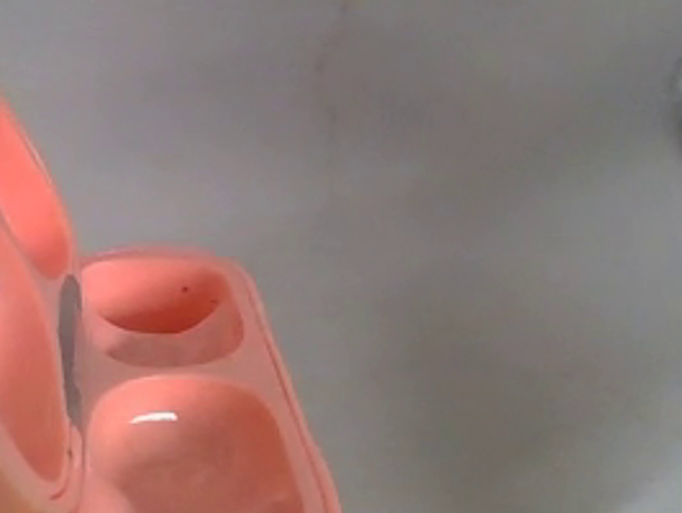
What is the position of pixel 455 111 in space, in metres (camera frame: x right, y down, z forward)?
(0.036, -0.047, 0.334)

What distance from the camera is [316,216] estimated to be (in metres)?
0.280

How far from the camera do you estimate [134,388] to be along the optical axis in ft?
0.263

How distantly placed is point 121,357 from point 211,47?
220 mm

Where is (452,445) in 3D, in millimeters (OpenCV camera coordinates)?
(27, 47, 261)

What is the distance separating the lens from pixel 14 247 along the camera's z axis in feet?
0.280

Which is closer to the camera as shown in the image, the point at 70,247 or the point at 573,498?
the point at 70,247

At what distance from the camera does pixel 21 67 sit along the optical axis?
0.257 meters

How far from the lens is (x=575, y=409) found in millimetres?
288

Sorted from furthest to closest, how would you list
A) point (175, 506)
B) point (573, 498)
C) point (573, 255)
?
point (573, 255)
point (573, 498)
point (175, 506)

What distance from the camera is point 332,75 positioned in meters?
0.315

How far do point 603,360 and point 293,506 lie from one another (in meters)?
0.242

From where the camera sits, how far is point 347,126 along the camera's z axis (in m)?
0.305

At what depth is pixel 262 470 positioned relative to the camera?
0.260ft

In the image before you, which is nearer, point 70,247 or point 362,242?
point 70,247

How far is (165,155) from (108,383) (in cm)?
19.0
